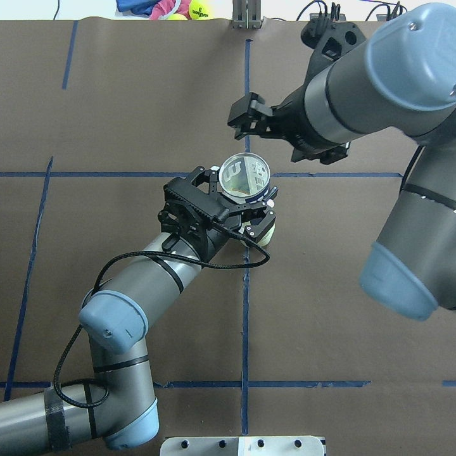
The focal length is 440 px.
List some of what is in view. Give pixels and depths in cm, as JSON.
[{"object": "blue cloth", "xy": [142, 8], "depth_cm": 117.1}, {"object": "spare tennis ball on desk", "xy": [197, 9], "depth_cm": 112.3}, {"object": "aluminium frame post", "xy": [246, 14], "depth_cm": 99.2}, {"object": "pink cloth", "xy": [163, 7], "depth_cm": 116.0}]
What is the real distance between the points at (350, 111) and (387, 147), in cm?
57.6
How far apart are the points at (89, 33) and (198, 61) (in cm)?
26.2
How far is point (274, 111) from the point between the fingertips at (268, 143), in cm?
10.7
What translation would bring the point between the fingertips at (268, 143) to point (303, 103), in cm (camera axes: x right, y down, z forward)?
3.2, -1.0, -16.1
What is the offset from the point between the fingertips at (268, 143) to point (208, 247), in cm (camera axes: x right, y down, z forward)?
-8.0, 14.4, -2.9
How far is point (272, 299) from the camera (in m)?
0.810
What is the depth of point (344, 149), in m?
0.542
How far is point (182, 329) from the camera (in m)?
0.789
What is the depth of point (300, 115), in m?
0.453
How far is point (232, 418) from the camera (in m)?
0.736
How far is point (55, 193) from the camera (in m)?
0.879
